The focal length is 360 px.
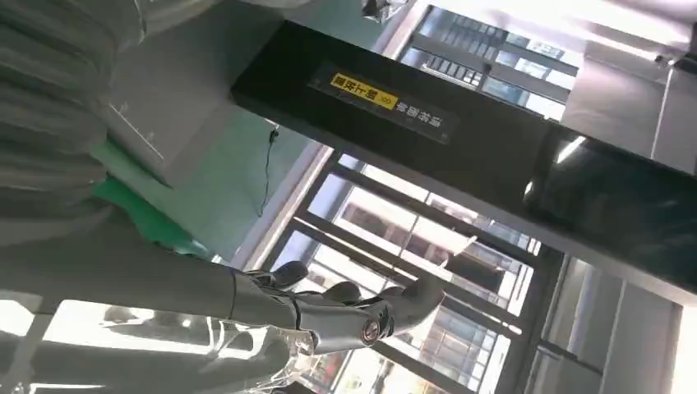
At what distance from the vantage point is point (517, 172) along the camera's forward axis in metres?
0.412

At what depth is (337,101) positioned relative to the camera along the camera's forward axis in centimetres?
45.8

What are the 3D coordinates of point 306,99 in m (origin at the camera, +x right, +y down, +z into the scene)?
(-0.056, -0.131, 0.464)

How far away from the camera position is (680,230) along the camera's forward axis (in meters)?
0.380

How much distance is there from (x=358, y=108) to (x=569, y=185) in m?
0.263

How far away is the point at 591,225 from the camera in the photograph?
15.38 inches

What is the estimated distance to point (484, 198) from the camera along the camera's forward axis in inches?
16.10

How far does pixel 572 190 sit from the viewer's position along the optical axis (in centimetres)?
40.1

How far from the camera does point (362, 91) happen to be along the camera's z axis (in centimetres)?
45.9

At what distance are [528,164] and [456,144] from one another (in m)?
0.086

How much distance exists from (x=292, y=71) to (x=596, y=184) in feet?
1.303

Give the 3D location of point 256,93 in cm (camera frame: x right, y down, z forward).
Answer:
(-12.4, -14.1, 47.4)

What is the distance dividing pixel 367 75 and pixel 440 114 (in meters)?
0.109

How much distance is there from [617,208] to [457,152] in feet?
0.606

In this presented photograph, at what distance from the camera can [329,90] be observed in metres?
0.464

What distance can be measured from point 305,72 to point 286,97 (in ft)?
0.143

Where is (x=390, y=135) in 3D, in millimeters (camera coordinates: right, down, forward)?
(50, -79, 438)

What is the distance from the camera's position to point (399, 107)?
0.447 metres
